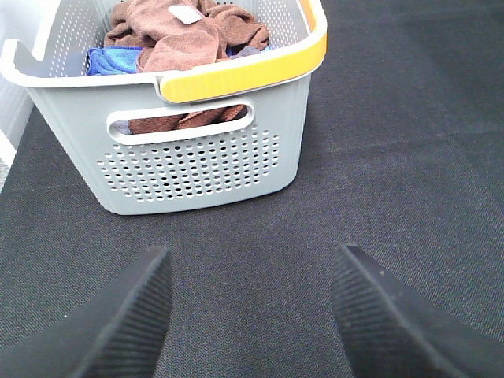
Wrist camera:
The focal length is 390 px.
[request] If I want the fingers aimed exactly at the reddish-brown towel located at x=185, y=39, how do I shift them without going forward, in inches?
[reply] 2.9 inches to the left, 2.1 inches up
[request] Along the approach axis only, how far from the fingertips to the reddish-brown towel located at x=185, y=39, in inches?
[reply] 15.7 inches
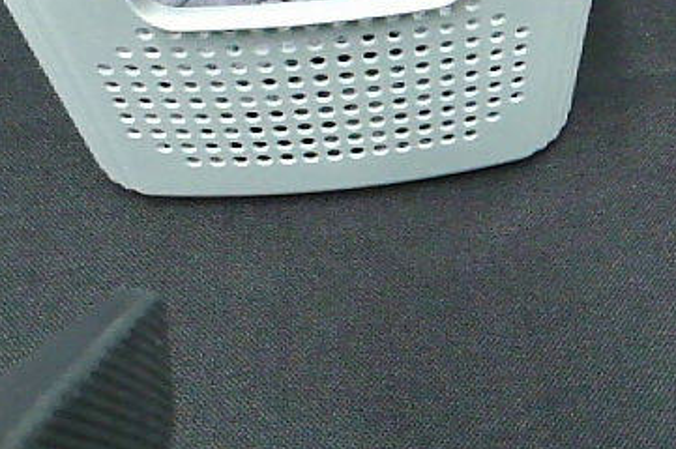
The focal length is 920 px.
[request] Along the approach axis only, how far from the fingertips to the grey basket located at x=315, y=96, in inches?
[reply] 9.9 inches
